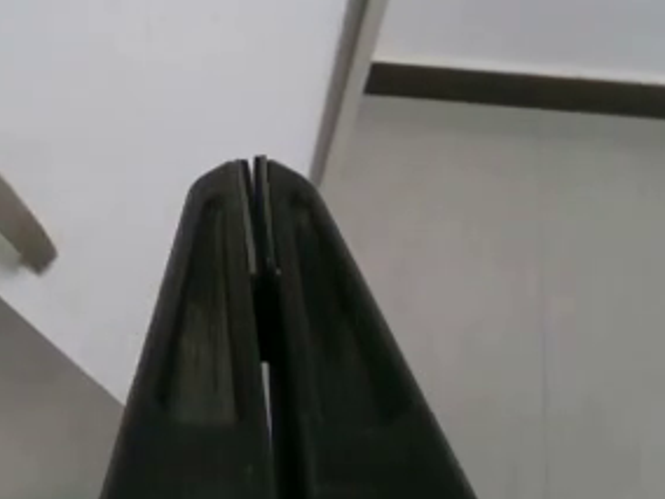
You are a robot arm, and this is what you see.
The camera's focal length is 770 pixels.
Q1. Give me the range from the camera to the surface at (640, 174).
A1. Around 1099 millimeters.

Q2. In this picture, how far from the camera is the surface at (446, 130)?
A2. Around 1103 millimeters.

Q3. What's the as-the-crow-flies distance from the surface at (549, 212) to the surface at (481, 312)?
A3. Around 166 millimeters.

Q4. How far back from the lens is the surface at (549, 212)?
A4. Around 1082 millimeters.

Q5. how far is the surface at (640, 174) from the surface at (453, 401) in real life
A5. Around 397 millimeters.

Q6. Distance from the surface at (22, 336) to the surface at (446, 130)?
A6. Around 656 millimeters.

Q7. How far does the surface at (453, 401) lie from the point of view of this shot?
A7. Around 1012 millimeters.

